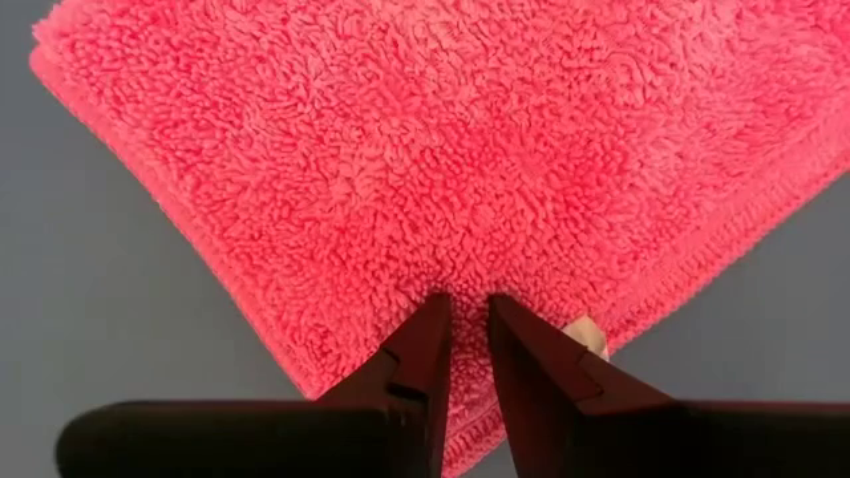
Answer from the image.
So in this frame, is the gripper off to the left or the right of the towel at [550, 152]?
left
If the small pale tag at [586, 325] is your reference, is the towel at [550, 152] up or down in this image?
up
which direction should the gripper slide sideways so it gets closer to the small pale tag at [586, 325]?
right
